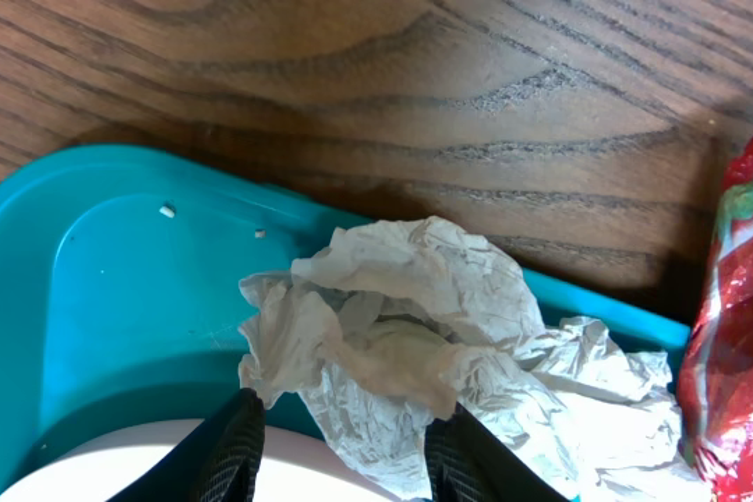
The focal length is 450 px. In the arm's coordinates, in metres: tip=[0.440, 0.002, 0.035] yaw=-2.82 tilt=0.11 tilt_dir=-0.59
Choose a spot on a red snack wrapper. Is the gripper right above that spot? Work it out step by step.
Red snack wrapper: pixel (732, 388)
Where the gripper would land: (341, 412)
Offset right in the picture ≈ 0.086 m
Offset up in the picture ≈ 0.004 m
Picture right, in the arm's axes = (cos(yaw), sin(yaw)) = (cos(-2.82), sin(-2.82)) = (-0.949, -0.316)
Picture up, in the arm's axes = (-sin(yaw), cos(yaw)) = (0.316, -0.949)
Move = offset right × picture right + offset up × picture up = 0.086 × (-0.949, -0.316) + 0.004 × (0.316, -0.949) = (-0.080, -0.031) m
Target = tip + move = (0.440, 0.002) + (-0.080, -0.031) = (0.360, -0.029) m
Length of the move = √((-0.080)² + (-0.031)²) = 0.086 m
Lined up (within 0.02 m)? 0.086 ≥ 0.02, so no
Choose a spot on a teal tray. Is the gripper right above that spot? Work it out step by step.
Teal tray: pixel (103, 306)
Where the gripper would land: (341, 412)
Offset right in the picture ≈ -0.073 m
Offset up in the picture ≈ 0.002 m
Picture right, in the arm's axes = (cos(yaw), sin(yaw)) = (cos(-2.82), sin(-2.82)) = (-0.949, -0.316)
Picture up, in the arm's axes = (-sin(yaw), cos(yaw)) = (0.316, -0.949)
Move = offset right × picture right + offset up × picture up = -0.073 × (-0.949, -0.316) + 0.002 × (0.316, -0.949) = (0.070, 0.021) m
Target = tip + move = (0.440, 0.002) + (0.070, 0.021) = (0.510, 0.023) m
Length of the move = √(0.070² + 0.021²) = 0.073 m
Lined up (within 0.02 m)? 0.073 ≥ 0.02, so no
